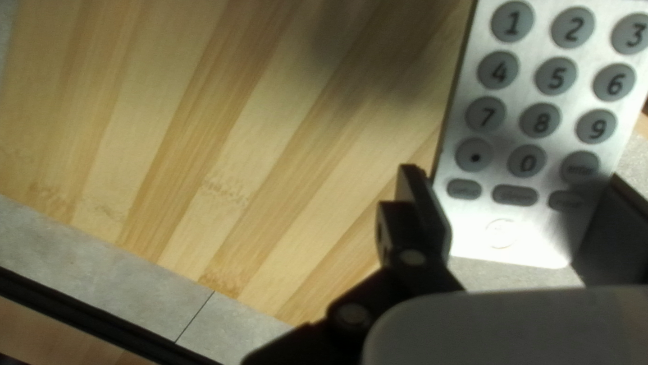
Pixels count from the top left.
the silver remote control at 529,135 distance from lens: 0.135 metres
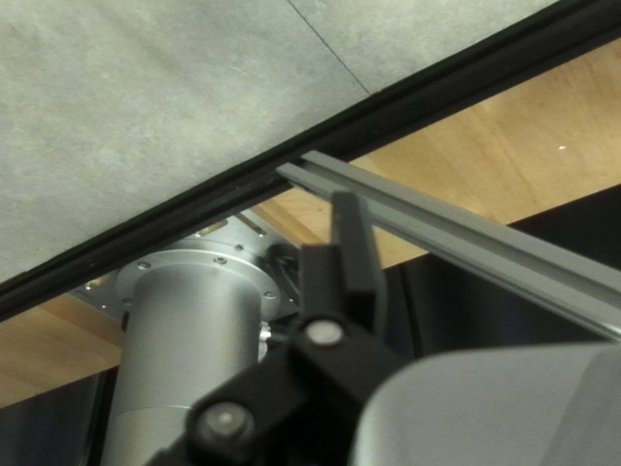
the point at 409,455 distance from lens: 0.074 metres
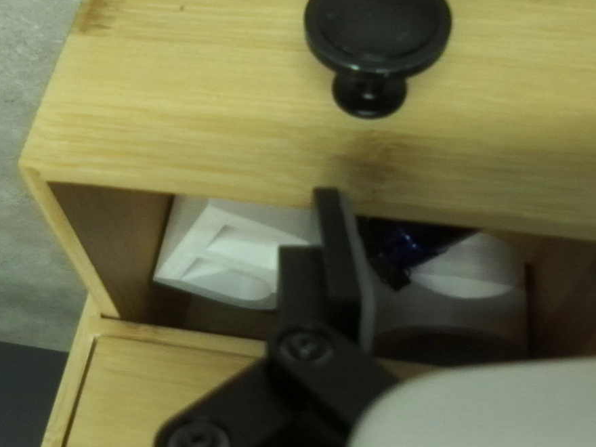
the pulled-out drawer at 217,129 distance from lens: 0.167 metres
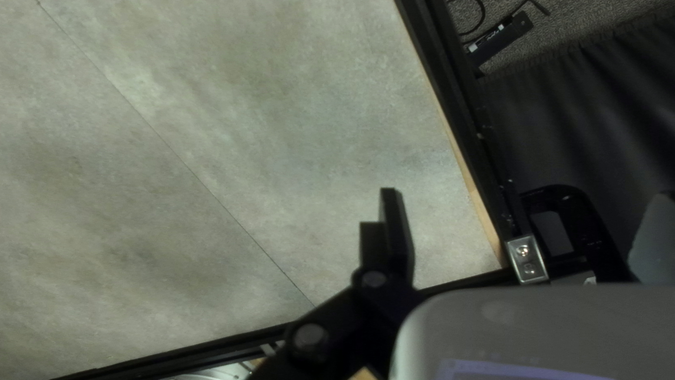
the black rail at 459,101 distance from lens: 0.235 metres
